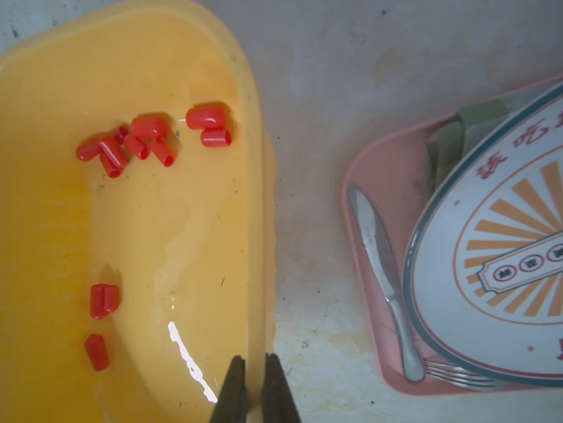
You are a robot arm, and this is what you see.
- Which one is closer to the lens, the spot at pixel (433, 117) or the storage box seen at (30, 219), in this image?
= storage box seen at (30, 219)
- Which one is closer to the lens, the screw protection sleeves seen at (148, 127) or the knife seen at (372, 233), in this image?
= screw protection sleeves
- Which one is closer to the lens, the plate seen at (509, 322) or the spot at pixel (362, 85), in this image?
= spot at pixel (362, 85)
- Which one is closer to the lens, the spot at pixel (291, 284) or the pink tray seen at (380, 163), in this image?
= pink tray seen at (380, 163)
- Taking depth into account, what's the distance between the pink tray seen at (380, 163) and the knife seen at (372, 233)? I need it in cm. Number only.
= 4.8
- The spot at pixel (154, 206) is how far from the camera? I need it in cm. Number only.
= 15.3
